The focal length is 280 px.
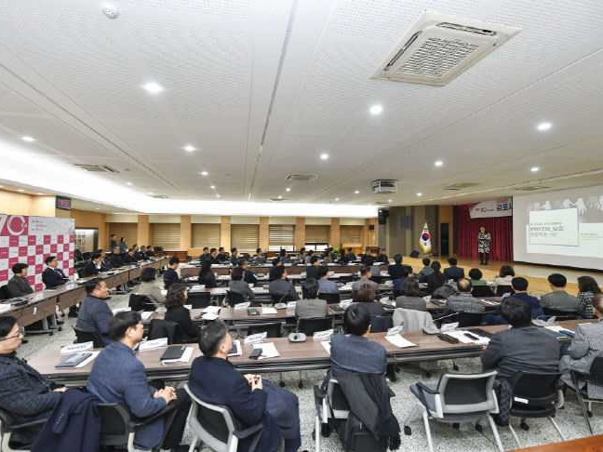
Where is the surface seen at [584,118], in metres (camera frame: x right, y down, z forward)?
(3.64, -1.39, 3.81)

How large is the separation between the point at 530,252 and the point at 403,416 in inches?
443

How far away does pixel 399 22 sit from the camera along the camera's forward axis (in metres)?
2.01

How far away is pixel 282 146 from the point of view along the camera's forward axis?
498 centimetres

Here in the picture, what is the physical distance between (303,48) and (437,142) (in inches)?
136

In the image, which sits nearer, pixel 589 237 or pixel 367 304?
pixel 367 304

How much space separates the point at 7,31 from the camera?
1964 millimetres

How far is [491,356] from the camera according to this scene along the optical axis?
96.7 inches

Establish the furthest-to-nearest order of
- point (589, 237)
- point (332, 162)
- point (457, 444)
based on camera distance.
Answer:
point (589, 237) > point (332, 162) > point (457, 444)

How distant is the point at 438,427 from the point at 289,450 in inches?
60.3

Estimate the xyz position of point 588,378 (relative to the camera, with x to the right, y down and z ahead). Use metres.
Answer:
(2.50, 1.33, 2.58)

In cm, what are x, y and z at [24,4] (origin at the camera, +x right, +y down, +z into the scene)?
(-180, -144, 174)

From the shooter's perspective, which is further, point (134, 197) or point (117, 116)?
point (134, 197)

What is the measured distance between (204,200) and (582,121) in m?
13.1

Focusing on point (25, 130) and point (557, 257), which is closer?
point (25, 130)

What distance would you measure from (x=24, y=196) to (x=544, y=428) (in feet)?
36.6

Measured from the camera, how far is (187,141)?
4.66 meters

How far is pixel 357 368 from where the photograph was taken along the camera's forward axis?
2084 mm

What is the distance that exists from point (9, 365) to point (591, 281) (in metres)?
6.48

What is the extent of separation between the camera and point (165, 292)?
318 inches

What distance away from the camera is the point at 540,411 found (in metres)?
2.32

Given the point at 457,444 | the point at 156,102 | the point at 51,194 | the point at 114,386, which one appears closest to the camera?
the point at 114,386

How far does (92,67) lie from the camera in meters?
2.46
